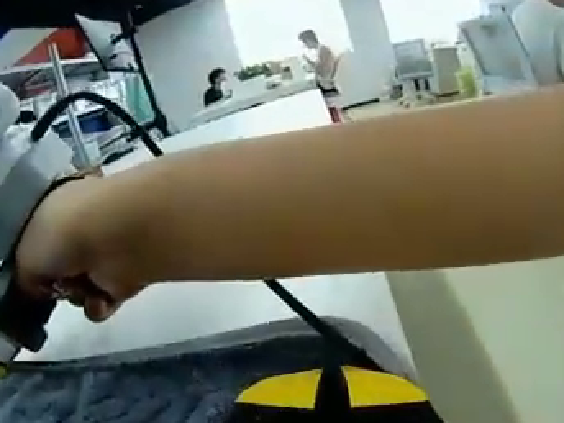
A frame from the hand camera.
Prompt: Which sits closer to the camera, point x=184, y=54 or point x=64, y=122, in this frame?
Response: point x=64, y=122

Prompt: Camera distance of point x=248, y=18?
Response: roughly 4.86 metres

Prompt: How far from point x=248, y=18 is point x=223, y=27?
Response: roughly 0.41 metres

